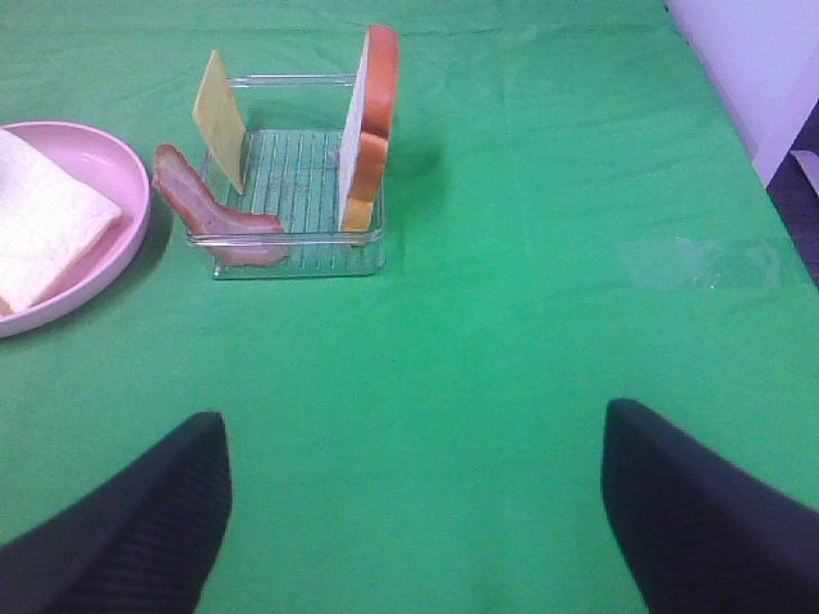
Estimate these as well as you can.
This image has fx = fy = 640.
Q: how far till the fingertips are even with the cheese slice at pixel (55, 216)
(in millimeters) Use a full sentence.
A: The gripper's remaining advance to be level with the cheese slice at pixel (55, 216) is 356 mm.
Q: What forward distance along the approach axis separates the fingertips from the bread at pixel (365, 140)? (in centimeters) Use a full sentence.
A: For the fingertips to be even with the bread at pixel (365, 140), the arm must advance 31.7 cm.
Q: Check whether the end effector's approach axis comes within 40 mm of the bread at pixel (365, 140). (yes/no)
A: yes
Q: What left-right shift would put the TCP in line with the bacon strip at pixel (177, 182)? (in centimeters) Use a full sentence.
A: The side-to-side move that centers the gripper on the bacon strip at pixel (177, 182) is 14.5 cm to the left.
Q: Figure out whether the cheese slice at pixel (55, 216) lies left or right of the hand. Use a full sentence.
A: For alignment with the cheese slice at pixel (55, 216), the direction of travel is left.
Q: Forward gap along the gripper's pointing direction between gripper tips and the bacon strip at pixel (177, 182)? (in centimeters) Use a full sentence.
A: Along the tool axis, the bacon strip at pixel (177, 182) sits beyond the tool tip by 31.7 cm.
